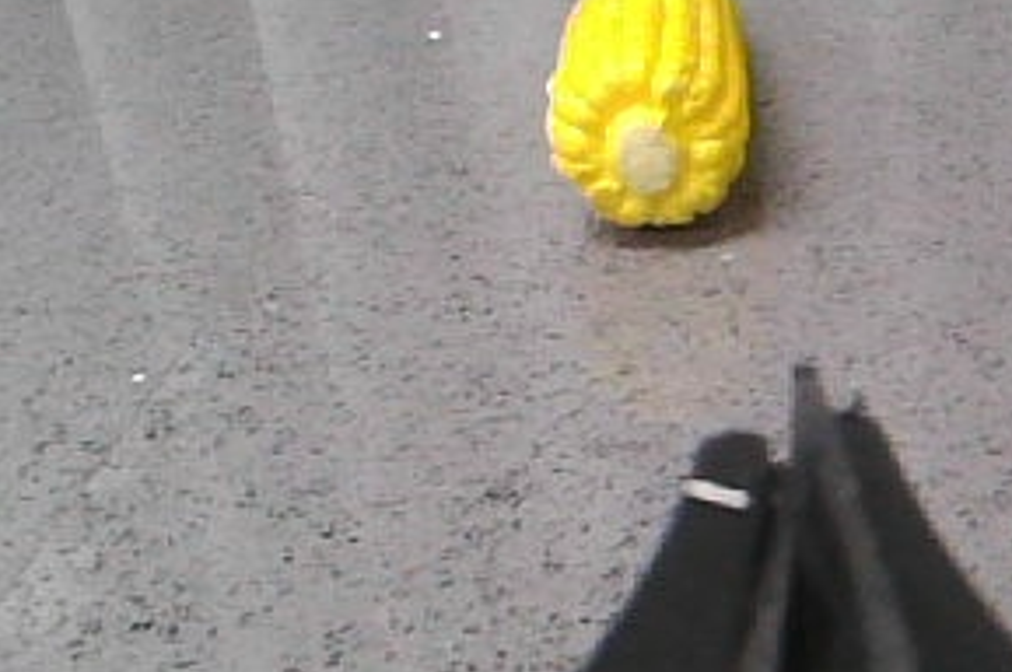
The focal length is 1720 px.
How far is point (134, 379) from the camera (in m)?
0.375
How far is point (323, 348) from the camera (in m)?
0.382
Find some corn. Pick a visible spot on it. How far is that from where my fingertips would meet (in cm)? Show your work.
Where the fingertips would meet: pixel (810, 558), depth ≈ 11.7 cm
Corn: pixel (656, 78), depth ≈ 40.6 cm
Forward = object depth - fingertip depth = 40.6 - 11.7 = 28.9 cm
Right of the fingertips ≈ -2.9 cm
Down from the fingertips ≈ -3.4 cm
Distance = sqrt(forward^2 + right^2 + down^2) = sqrt(28.9^2 + (-2.9)^2 + (-3.4)^2) = 29.2 cm
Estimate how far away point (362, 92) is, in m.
0.545
